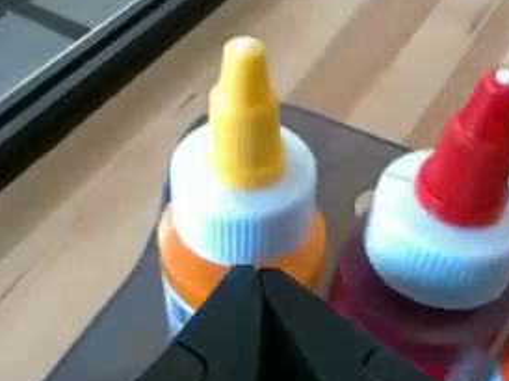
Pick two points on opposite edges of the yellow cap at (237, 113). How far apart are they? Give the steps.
Actual size: about 1.2 cm
Edges: (211, 116), (278, 110)
Size in the image = sqrt((278 - 211)^2 + (116 - 110)^2) = 67 px
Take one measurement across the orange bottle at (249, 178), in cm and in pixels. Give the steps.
Actual size: about 2.8 cm
Edges: (170, 191), (315, 169)
Size in the image = sqrt((315 - 170)^2 + (191 - 169)^2) = 147 px
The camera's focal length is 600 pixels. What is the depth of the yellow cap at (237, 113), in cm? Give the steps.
Depth = focal length * actual size / size in the image = 600 * 1.2 / 67 = 10.7 cm
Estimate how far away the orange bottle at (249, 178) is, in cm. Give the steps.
Depth = focal length * actual size / size in the image = 600 * 2.8 / 147 = 11.4 cm
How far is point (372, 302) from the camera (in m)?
0.119
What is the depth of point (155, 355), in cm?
19.3
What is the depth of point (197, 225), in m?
0.113
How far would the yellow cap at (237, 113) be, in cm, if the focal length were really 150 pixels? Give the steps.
Depth = focal length * actual size / size in the image = 150 * 1.2 / 67 = 2.7 cm
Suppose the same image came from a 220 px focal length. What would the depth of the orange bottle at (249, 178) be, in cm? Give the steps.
Depth = focal length * actual size / size in the image = 220 * 2.8 / 147 = 4.2 cm
